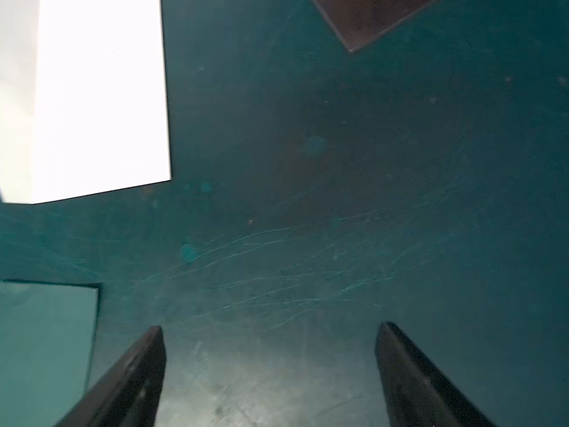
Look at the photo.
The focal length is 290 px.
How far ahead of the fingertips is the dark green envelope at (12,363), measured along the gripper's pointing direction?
That'd be 6.5 centimetres.
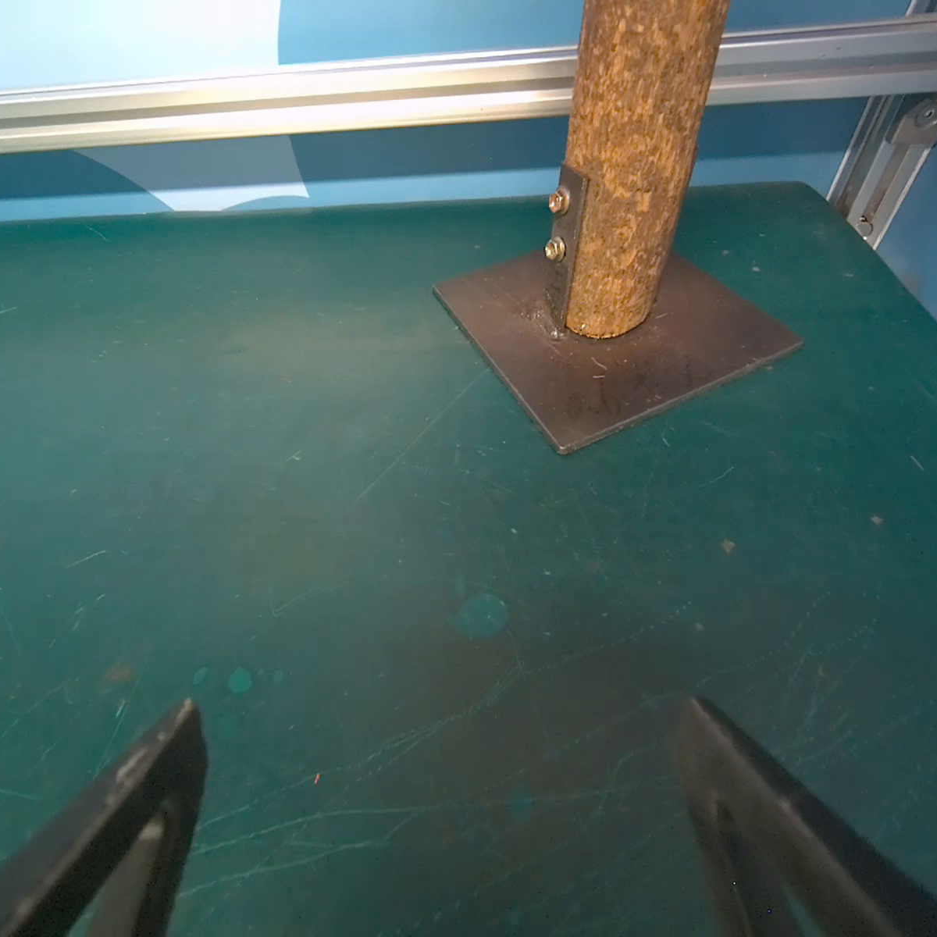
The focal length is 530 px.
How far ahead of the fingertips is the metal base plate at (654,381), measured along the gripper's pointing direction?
That'd be 18.8 centimetres.
